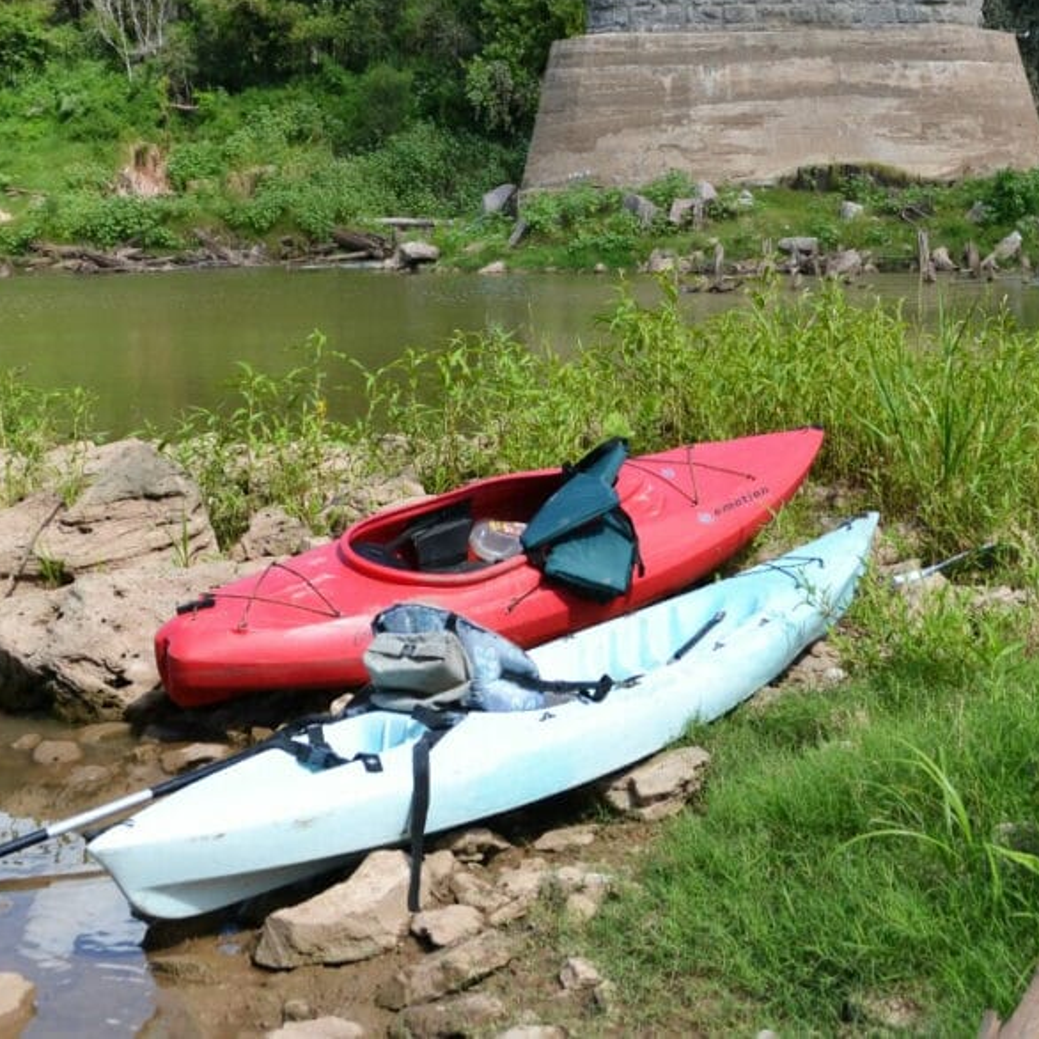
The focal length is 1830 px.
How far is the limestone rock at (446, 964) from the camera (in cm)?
394.3
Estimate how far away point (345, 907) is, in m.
4.191
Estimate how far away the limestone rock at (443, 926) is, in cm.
414.1
